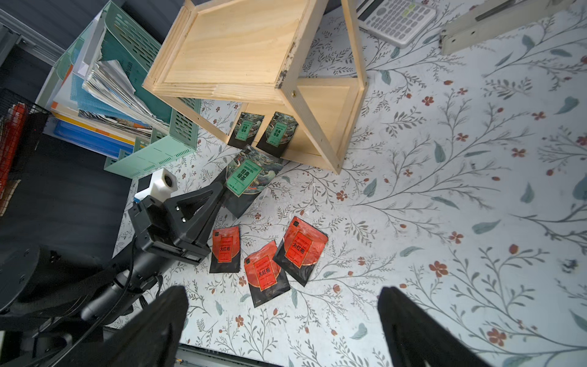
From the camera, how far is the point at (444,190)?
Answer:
Its depth is about 30.1 cm.
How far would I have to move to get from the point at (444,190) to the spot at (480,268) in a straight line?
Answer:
They're about 10.1 cm apart.
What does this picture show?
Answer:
A black robot arm reaches over a floral-patterned table towards small red and green packets near a wooden shelf, with a teal basket of papers beside it.
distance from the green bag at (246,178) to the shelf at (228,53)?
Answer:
Around 16.6 cm, point to point.
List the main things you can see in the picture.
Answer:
Robot arm, wooden shelf, red and green packets, basket of papers, floral tablecloth
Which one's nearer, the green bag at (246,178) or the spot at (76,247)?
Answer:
The nearer one is the green bag at (246,178).
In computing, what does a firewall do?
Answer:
Filters network traffic
